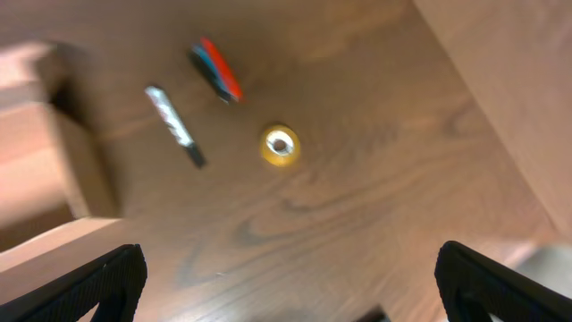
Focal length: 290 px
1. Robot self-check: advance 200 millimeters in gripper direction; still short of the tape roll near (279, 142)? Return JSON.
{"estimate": true}
